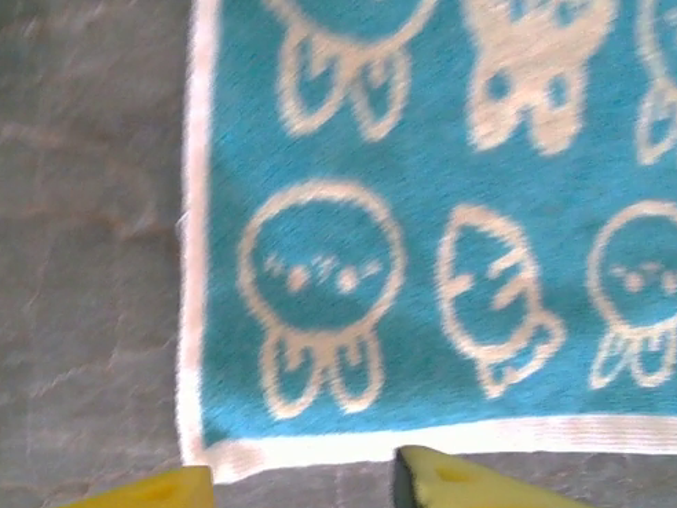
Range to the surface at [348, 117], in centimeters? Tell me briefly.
In this image, the depth of the surface at [348, 117] is roughly 15.0 centimeters.
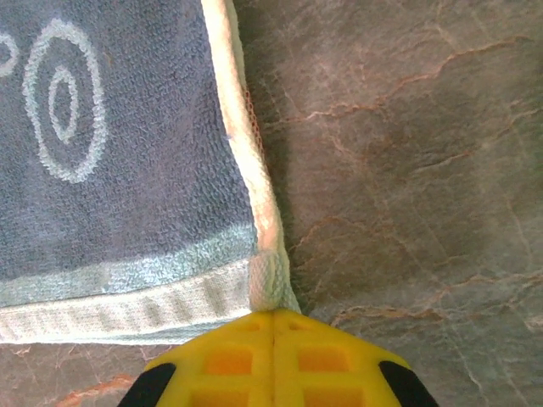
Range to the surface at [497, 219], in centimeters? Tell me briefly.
In this image, the depth of the surface at [497, 219] is roughly 7.5 centimeters.
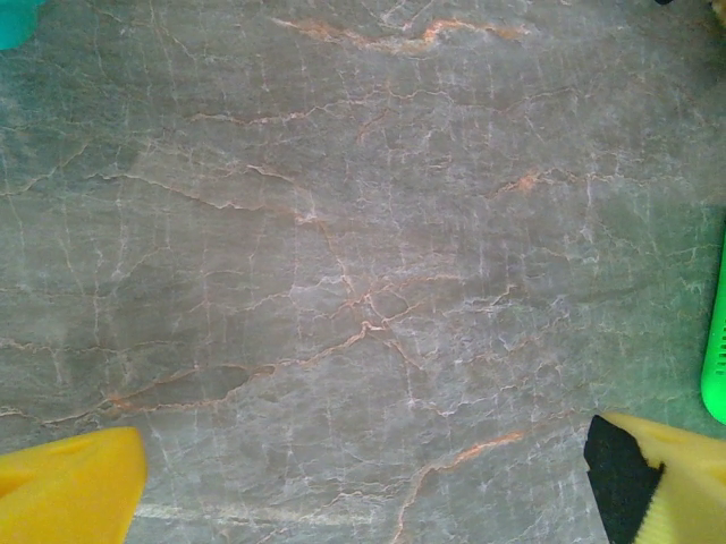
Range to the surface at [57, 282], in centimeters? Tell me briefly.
In this image, the depth of the surface at [57, 282] is roughly 18.5 centimeters.
